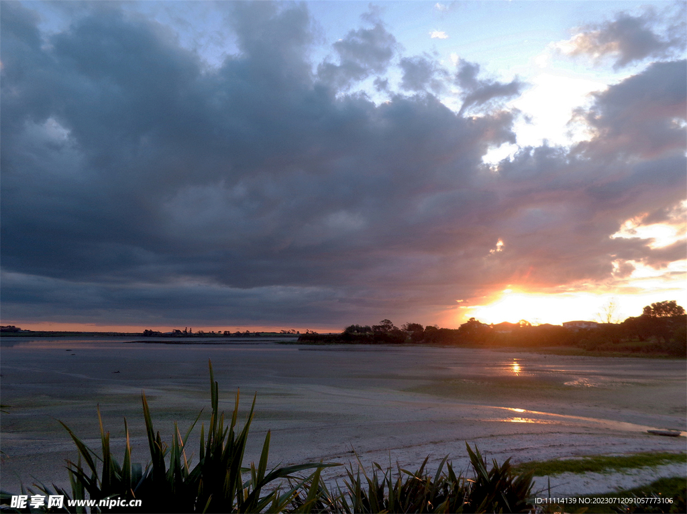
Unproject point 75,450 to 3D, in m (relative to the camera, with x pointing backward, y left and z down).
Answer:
(-11.66, 7.83, 5.66)

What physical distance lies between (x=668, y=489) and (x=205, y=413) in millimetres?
14477

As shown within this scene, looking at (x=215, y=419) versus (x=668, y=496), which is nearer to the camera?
(x=215, y=419)

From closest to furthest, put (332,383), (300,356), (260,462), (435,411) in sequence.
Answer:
(260,462)
(435,411)
(332,383)
(300,356)

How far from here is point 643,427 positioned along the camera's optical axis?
15422mm

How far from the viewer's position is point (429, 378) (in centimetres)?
3159

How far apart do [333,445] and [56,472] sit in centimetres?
674

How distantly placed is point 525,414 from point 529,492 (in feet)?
46.6

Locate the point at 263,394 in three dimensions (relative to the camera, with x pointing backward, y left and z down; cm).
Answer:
(-2223, 447, 766)

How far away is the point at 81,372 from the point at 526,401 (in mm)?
34420

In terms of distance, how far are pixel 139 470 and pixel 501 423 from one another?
47.8 feet

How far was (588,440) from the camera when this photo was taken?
12086mm

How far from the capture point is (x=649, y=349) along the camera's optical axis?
2645 inches

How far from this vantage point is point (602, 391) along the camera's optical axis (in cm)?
2538

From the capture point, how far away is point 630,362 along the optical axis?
171ft

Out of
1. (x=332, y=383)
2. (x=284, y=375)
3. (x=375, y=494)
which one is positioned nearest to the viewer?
(x=375, y=494)

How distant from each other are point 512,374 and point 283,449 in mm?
30045

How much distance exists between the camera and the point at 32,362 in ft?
143

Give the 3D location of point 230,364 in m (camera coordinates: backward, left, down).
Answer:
(-43.53, 12.33, 11.78)

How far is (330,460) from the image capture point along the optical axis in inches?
390

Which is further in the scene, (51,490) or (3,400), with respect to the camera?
(3,400)

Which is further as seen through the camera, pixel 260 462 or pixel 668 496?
pixel 668 496

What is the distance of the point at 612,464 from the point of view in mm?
9039
